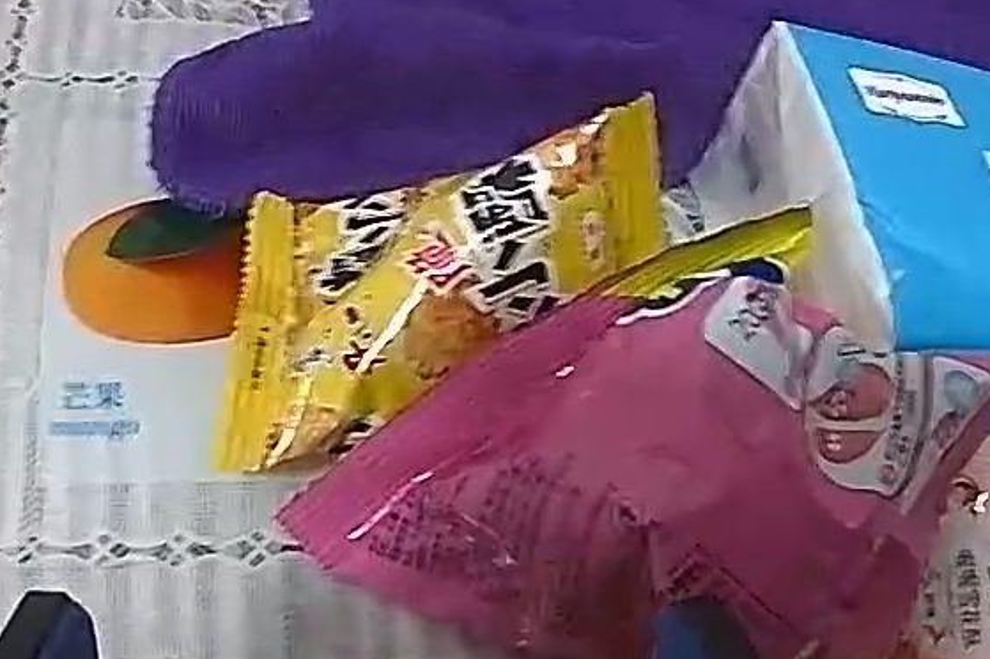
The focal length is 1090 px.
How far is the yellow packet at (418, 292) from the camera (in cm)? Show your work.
Physical span ≈ 8.2 cm
Edge pixels: (232, 340), (662, 230)
Span in pixels = sqrt((662 - 232)^2 + (340 - 230)^2) = 444 px
Depth = focal length * physical span / span in pixels = 1090 * 8.2 / 444 = 20.1 cm
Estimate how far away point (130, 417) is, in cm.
20.0
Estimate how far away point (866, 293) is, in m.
0.18
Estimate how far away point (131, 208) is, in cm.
22.7
